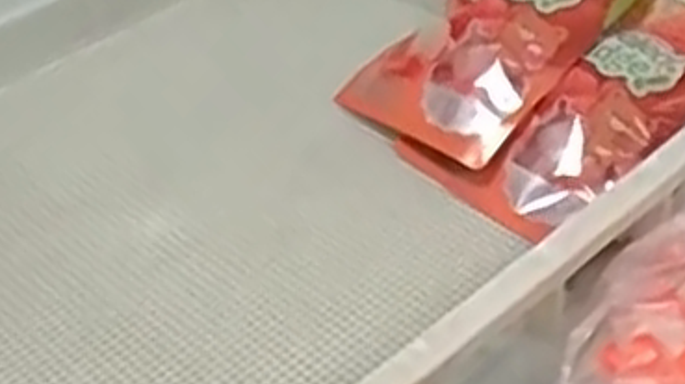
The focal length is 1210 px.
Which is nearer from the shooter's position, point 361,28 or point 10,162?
point 10,162

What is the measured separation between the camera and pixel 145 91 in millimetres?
1042

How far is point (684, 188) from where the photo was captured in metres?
0.689

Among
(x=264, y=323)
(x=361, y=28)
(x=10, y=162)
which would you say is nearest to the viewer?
(x=264, y=323)

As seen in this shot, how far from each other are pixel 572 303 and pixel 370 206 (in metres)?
0.161

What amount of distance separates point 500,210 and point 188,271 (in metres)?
0.194

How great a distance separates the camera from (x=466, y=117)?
76.8 cm

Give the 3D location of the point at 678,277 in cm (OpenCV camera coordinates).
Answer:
(18.0, 4.6, 63.9)

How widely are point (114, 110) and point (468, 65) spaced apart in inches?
14.36

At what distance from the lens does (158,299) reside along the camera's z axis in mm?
734

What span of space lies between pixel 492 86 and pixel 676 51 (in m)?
0.121

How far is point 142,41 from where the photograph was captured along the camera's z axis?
1.016m

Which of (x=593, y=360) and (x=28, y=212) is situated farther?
(x=28, y=212)

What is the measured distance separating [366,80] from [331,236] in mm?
131

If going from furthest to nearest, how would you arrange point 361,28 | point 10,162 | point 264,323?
point 361,28 > point 10,162 > point 264,323

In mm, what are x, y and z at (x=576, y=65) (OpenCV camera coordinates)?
(150, -81, 767)

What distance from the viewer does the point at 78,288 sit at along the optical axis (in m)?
0.721

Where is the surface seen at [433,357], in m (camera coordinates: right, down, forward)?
(0.045, 0.080, 0.591)

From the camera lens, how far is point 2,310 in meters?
0.686

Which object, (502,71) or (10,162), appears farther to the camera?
(10,162)

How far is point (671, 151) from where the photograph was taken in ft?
2.296

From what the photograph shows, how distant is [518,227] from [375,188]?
105 mm

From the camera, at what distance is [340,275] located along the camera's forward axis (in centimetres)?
74.4
